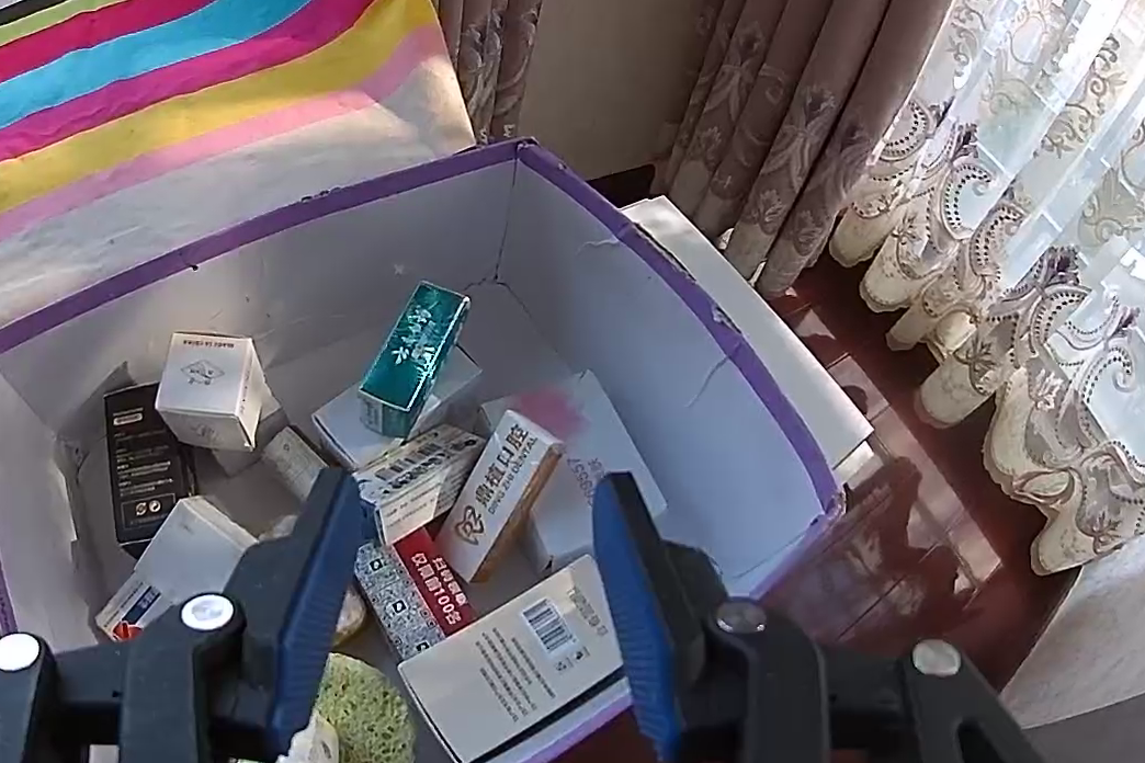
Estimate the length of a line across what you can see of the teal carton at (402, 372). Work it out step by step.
True size ≈ 7.5 cm
Endpoints: (375, 431), (442, 289)
Apparent size = √((442 − 375)² + (431 − 289)²) = 157 px
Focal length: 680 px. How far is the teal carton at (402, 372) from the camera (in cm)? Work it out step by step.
Depth = focal length × true size ÷ apparent size = 680 × 7.5 ÷ 157 = 32.5 cm
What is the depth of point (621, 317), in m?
0.333
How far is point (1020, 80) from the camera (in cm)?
60.6
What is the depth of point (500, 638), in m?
0.249
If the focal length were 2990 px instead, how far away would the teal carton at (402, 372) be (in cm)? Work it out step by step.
Depth = focal length × true size ÷ apparent size = 2990 × 7.5 ÷ 157 = 142.8 cm
